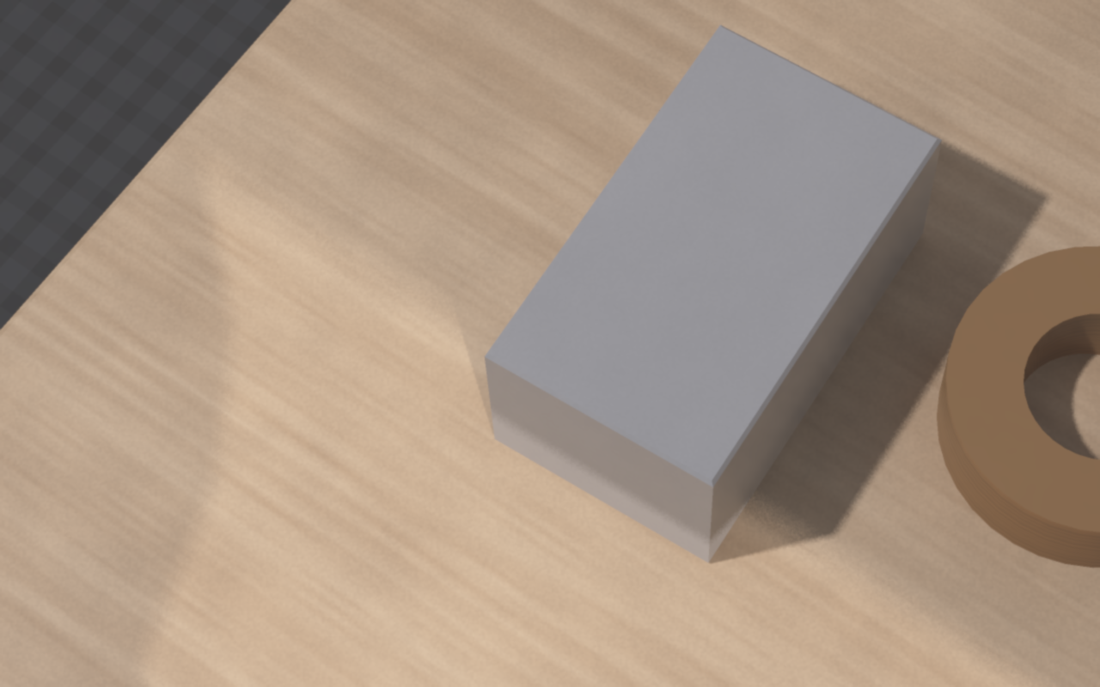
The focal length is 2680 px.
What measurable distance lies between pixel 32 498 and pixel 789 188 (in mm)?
167

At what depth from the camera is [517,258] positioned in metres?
0.568

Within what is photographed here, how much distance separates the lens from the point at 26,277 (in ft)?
4.793

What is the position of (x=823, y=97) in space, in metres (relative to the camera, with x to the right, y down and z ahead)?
(0.055, -0.049, 0.535)

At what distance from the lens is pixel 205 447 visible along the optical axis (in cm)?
55.2

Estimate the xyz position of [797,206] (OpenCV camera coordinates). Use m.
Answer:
(0.048, -0.027, 0.525)

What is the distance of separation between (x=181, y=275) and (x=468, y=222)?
2.44 inches

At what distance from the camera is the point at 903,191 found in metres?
0.526

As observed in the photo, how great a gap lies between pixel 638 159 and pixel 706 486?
7.0cm

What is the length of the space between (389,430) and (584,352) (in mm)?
59

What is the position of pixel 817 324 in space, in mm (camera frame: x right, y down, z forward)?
(51, -4, 514)

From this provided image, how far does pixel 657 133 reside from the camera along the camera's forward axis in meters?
0.533

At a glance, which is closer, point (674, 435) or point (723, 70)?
point (674, 435)

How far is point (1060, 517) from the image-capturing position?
51.9 centimetres

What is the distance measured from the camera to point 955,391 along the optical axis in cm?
53.1

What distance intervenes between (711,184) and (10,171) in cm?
102.0

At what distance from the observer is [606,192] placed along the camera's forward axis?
1.730 feet

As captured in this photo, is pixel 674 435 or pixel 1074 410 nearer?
pixel 674 435

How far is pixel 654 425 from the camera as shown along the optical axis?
506mm

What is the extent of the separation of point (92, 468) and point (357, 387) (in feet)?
0.186
